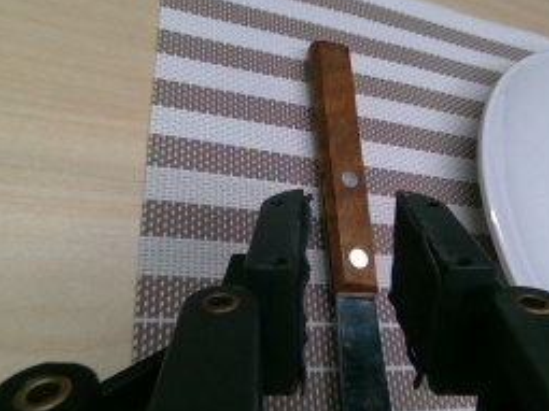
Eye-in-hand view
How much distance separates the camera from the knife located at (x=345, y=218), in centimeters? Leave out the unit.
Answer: 14.3
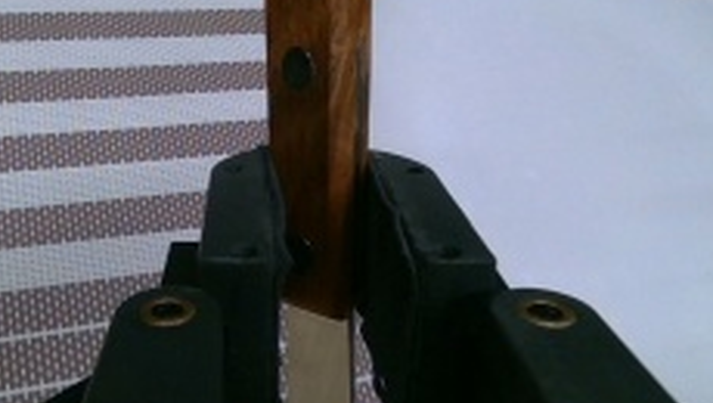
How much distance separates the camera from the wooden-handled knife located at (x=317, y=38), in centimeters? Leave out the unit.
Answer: 8.8
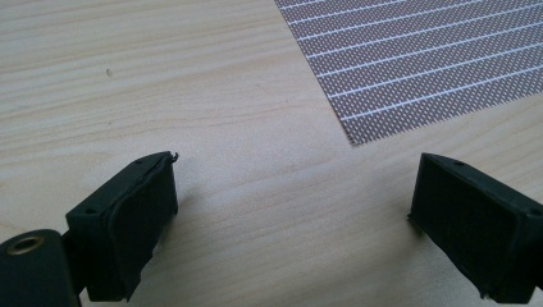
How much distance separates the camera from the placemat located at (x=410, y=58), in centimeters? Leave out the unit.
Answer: 13.3
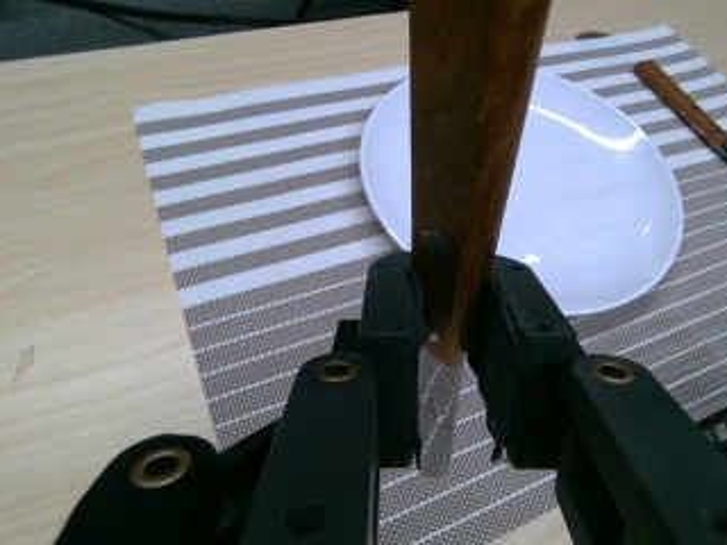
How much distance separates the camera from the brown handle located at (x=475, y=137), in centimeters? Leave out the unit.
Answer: 6.4
